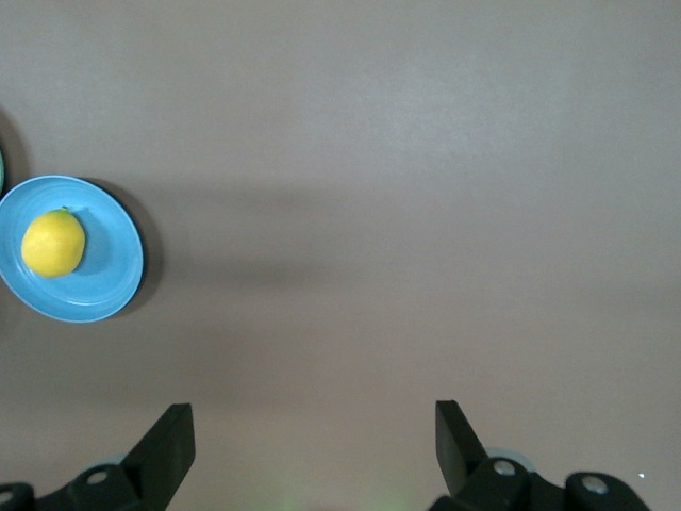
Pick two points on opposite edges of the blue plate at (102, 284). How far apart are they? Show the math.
Actual size ≈ 19.9 cm
Edge pixels: (71, 177), (71, 322)
Apparent size = 322 − 177 = 145 px
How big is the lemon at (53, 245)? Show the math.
Actual size ≈ 7.6 cm
Edge pixels: (39, 216), (67, 273)
Apparent size = √((67 − 39)² + (273 − 216)²) = 64 px
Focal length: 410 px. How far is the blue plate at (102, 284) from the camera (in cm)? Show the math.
Distance = focal length × actual size ÷ apparent size = 410 × 19.9 ÷ 145 = 56.3 cm
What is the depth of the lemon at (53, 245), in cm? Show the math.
Distance = focal length × actual size ÷ apparent size = 410 × 7.6 ÷ 64 = 48.7 cm
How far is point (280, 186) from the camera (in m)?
0.54
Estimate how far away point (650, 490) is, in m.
0.64
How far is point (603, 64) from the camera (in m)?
0.49
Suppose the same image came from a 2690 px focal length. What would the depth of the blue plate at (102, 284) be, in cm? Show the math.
Distance = focal length × actual size ÷ apparent size = 2690 × 19.9 ÷ 145 = 369.2 cm
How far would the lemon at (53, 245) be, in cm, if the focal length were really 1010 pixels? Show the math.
Distance = focal length × actual size ÷ apparent size = 1010 × 7.6 ÷ 64 = 119.9 cm
